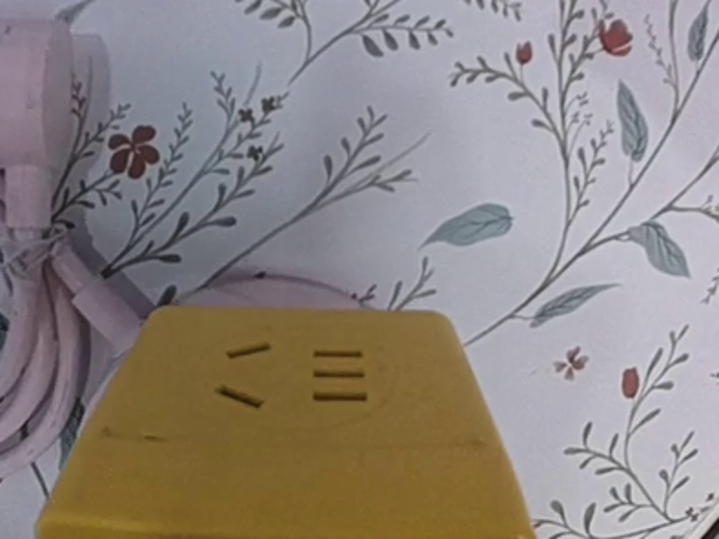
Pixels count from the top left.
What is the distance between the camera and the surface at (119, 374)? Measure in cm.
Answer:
Estimated at 8.6 cm.
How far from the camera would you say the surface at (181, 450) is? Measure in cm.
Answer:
That's 7.1 cm.
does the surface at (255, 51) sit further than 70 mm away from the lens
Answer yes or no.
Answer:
yes
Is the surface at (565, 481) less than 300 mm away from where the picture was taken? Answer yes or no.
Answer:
yes
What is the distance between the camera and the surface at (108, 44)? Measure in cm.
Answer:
The surface at (108, 44) sits about 14.6 cm away.
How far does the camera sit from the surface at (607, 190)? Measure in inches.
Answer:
Roughly 7.0 in from the viewpoint.
